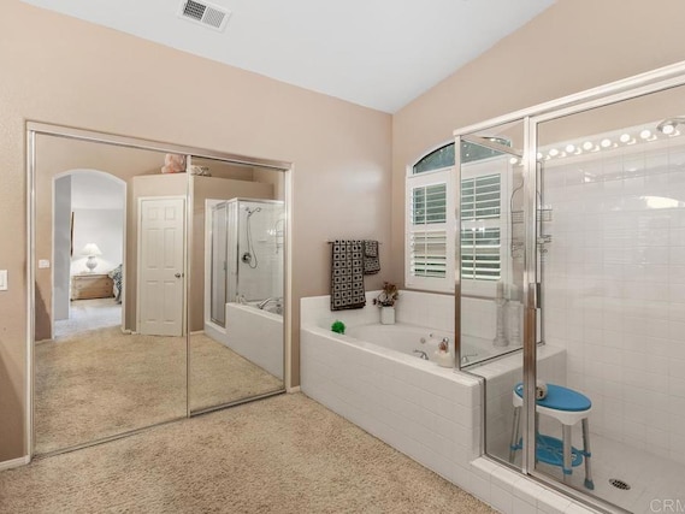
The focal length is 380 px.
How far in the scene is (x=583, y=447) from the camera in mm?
2133

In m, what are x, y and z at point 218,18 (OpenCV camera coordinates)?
(-0.83, -1.59, 2.52)

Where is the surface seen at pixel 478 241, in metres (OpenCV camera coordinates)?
(0.86, -0.10, 2.48)

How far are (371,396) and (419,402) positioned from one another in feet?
1.39

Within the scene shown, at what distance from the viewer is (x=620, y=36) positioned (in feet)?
8.20

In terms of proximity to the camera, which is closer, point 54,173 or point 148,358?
point 54,173

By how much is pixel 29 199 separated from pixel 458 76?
339cm

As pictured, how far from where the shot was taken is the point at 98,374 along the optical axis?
2583 mm

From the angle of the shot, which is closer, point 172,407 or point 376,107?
point 172,407

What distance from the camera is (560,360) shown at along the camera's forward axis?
2.47 meters

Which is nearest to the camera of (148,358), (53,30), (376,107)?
(53,30)

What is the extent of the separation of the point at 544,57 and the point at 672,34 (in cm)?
73

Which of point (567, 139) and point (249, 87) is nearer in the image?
point (567, 139)

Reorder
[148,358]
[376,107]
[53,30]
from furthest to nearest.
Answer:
1. [376,107]
2. [148,358]
3. [53,30]

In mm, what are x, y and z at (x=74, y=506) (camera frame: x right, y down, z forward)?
(-1353, 1255, 1871)

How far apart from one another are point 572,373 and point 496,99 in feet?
7.04

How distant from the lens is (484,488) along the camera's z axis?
2.00 m

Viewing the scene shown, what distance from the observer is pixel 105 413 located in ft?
8.49

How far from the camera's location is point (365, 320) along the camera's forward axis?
3.87m

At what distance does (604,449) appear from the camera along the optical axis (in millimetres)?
2296

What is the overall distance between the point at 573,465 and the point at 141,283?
2896 mm

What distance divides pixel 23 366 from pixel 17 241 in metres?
0.75

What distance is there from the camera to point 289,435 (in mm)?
2630
